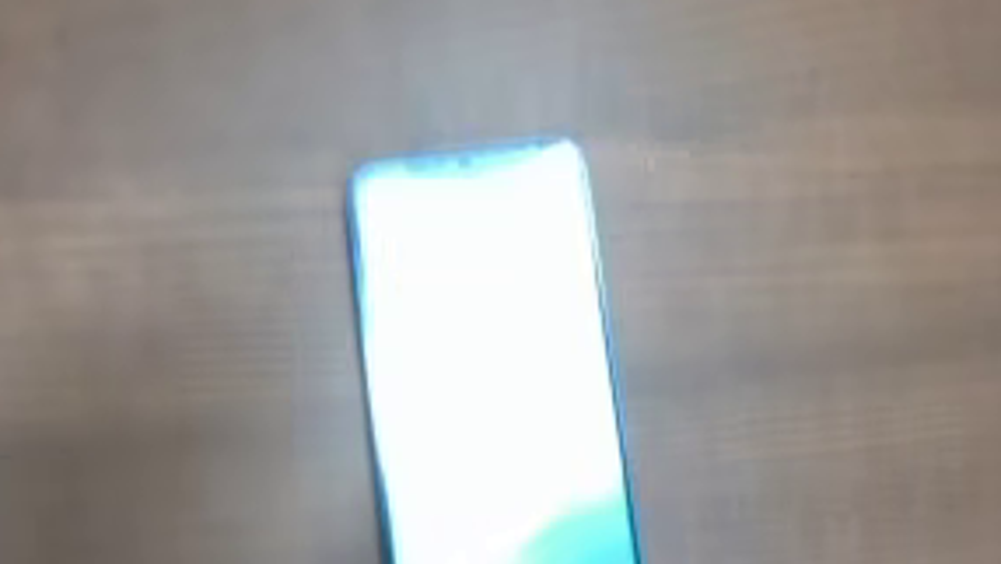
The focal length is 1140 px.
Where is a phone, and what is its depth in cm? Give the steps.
Location: (502, 485)
Edge pixels: (374, 449), (617, 417)
Apparent size = sqrt((617 - 374)**2 + (449 - 417)**2) = 245 px
Real size ~ 7.7 cm
Depth = focal length * real size / apparent size = 1140 * 7.7 / 245 = 35.8 cm
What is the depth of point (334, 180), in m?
0.36
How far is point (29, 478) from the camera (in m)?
0.33
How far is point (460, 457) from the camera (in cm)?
34.9
